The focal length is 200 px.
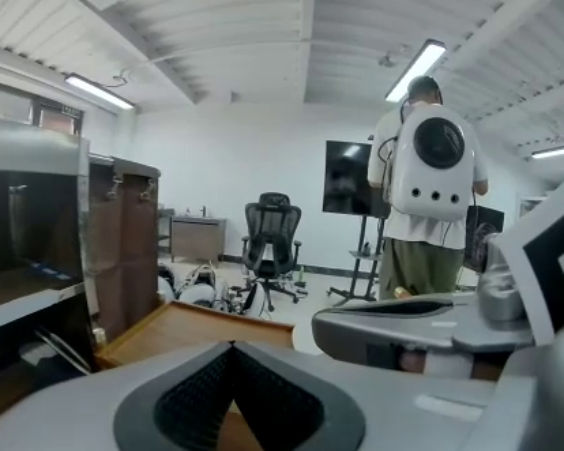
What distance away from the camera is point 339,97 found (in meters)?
3.253

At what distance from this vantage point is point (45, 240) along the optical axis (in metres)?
0.296

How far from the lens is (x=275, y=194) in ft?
6.129

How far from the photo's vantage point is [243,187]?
127.76 inches

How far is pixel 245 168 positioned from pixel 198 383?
3368 mm

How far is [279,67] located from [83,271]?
3.181 metres

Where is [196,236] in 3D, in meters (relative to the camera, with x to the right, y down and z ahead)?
(-1.290, 0.156, 2.945)

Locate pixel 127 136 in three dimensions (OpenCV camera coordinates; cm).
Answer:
(-279.3, -177.8, 302.8)

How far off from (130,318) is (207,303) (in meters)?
0.913

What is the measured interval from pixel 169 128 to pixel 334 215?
10.500ft

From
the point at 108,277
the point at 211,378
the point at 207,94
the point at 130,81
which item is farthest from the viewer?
the point at 207,94

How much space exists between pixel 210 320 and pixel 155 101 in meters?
4.073

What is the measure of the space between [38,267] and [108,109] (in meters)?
4.190

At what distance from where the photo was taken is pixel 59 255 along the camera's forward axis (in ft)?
0.977

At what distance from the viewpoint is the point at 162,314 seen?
0.458 m

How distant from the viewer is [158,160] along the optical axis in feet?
10.381

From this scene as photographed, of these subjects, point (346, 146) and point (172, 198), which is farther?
point (172, 198)

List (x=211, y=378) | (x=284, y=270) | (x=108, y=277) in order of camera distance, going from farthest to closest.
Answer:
1. (x=284, y=270)
2. (x=108, y=277)
3. (x=211, y=378)

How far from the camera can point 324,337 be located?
0.407ft

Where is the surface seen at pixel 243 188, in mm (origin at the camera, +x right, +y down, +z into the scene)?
(-605, -598, 3246)

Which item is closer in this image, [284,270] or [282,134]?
[284,270]

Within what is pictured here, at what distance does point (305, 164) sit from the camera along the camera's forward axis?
326.1cm
